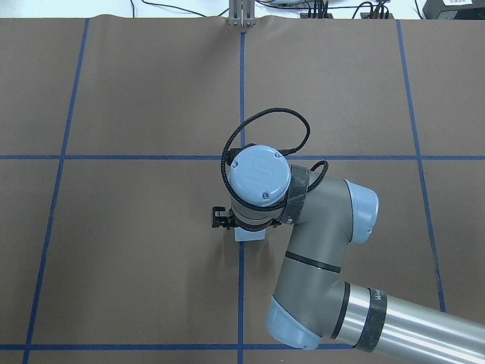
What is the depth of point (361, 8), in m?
1.17
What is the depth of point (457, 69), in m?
0.99
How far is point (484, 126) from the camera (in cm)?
93.4
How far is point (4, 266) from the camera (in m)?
0.80
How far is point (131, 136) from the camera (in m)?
0.92
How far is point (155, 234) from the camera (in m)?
0.83
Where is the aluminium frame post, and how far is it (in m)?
(241, 12), 0.991 m
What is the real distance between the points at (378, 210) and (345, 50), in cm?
66.6
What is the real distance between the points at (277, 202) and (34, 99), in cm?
74.9
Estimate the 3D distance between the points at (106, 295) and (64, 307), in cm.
8.1
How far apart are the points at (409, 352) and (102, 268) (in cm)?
59.3
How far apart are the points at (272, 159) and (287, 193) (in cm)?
4.4
